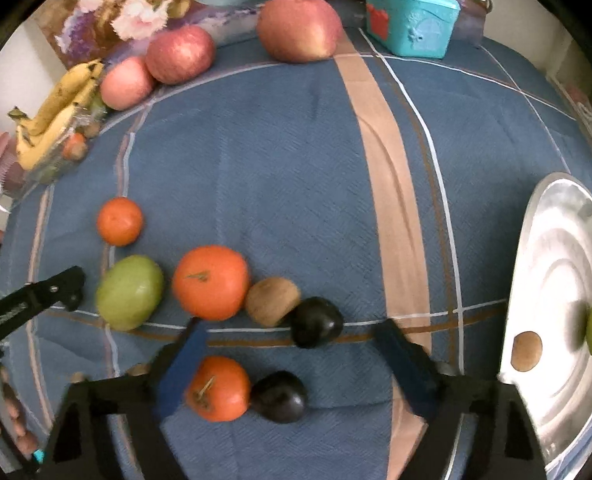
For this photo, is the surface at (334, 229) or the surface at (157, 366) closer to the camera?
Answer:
the surface at (157, 366)
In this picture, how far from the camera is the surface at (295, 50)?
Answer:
~159 millimeters
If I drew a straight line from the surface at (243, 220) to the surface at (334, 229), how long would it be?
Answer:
~53 millimeters
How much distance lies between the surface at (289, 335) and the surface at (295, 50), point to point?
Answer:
~218 millimeters
